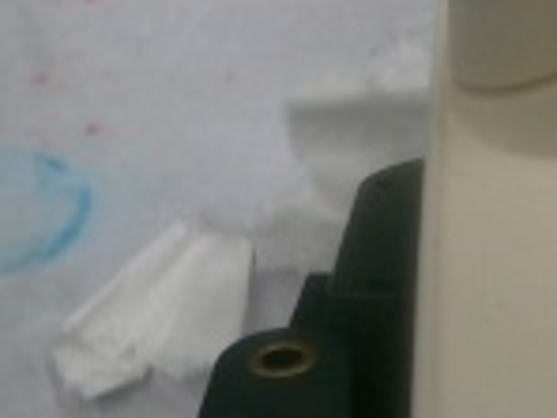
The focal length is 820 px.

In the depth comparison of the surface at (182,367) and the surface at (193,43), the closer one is the surface at (182,367).
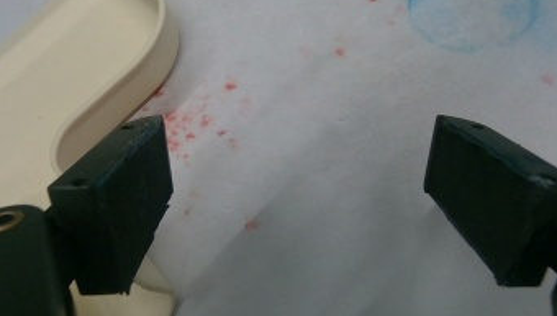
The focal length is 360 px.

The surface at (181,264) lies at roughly 0.120 meters from the camera.
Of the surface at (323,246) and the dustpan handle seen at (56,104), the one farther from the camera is the dustpan handle seen at (56,104).
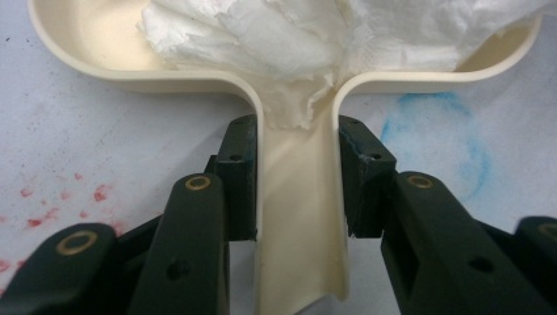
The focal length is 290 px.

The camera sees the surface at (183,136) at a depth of 0.109 meters.
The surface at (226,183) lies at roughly 0.072 meters from the camera.
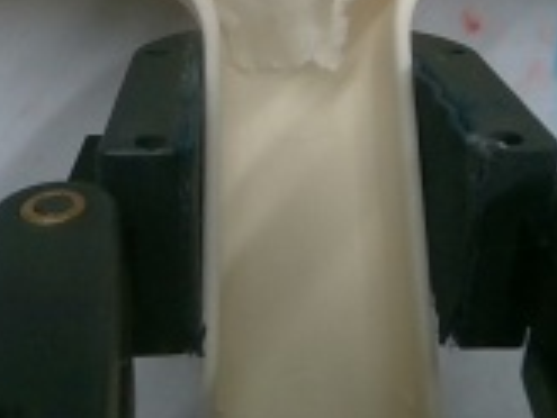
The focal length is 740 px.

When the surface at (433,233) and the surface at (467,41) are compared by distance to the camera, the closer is the surface at (433,233).
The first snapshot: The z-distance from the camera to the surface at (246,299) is 0.192 meters.
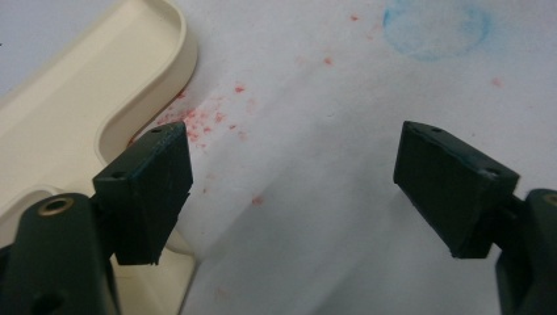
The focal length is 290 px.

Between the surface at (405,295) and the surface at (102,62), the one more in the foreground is the surface at (405,295).
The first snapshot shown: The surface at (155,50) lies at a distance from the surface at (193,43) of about 0.011 meters.
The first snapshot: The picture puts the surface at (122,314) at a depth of 0.193 meters.
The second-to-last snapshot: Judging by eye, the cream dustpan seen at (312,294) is 0.098 meters from the camera.
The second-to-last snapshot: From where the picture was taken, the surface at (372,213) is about 0.101 meters away.
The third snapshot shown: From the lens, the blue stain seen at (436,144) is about 0.114 meters away.
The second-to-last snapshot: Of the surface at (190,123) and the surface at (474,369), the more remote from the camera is the surface at (474,369).
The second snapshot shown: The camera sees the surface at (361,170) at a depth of 0.119 meters.
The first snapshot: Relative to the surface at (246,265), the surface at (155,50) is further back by 0.064 meters.
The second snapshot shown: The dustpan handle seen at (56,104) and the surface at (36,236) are 0.120 meters apart.
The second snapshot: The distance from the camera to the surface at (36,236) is 0.065 meters.
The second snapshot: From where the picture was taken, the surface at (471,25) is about 0.131 meters away.
